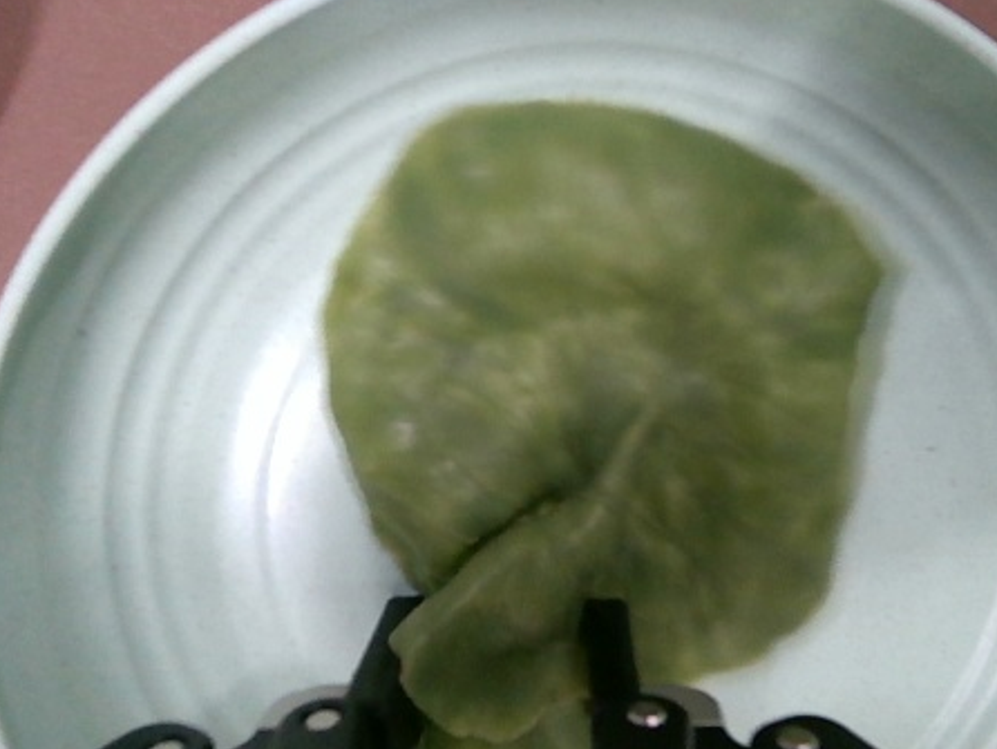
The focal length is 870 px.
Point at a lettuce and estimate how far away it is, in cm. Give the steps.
Location: (604, 367)
Edges: (341, 439), (839, 539)
Apparent span = sqrt((839 - 341)^2 + (539 - 439)^2) = 508 px
Real span: about 8.9 cm
Depth = focal length * real span / apparent span = 870 * 8.9 / 508 = 15.2 cm
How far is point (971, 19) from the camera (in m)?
0.154
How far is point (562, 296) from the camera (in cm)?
14.0
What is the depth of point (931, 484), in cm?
15.6
